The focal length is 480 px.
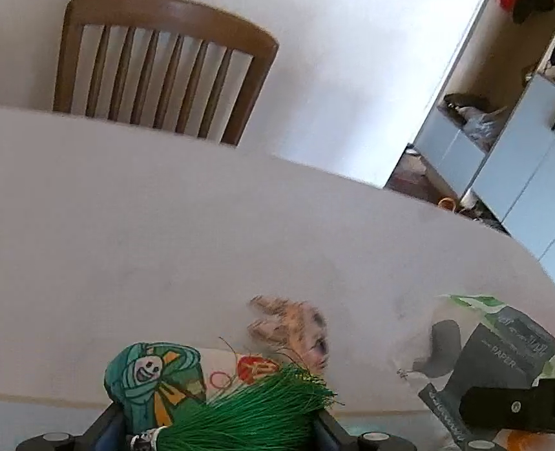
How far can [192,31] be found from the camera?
0.959 m

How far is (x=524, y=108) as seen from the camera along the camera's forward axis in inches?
91.54

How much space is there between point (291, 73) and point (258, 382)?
44.08 inches

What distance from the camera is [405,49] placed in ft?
3.916

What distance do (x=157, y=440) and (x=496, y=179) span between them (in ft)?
8.848

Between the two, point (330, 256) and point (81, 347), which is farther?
point (330, 256)

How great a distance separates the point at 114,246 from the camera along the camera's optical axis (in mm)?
310

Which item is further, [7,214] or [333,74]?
[333,74]

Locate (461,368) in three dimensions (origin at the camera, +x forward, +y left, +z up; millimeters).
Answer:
(221, -93, -68)

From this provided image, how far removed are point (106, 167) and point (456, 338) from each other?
294 millimetres

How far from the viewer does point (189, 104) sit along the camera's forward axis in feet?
3.524

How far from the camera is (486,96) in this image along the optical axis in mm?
2980

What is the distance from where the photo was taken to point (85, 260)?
290 millimetres

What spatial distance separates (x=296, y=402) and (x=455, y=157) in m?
2.919

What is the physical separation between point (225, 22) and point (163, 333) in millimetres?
854

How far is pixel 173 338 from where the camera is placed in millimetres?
268

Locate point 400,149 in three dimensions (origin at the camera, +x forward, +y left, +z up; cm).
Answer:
(139.6, -36.6, 23.0)

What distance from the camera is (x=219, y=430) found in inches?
4.55

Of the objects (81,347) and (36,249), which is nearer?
(81,347)

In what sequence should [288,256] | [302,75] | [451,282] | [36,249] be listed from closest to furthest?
[36,249], [288,256], [451,282], [302,75]

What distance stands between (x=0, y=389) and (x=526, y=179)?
255.9 centimetres

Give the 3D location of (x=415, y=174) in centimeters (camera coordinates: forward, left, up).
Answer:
(292.9, -85.7, 33.0)

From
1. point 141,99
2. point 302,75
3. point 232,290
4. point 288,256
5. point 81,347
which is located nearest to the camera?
point 81,347
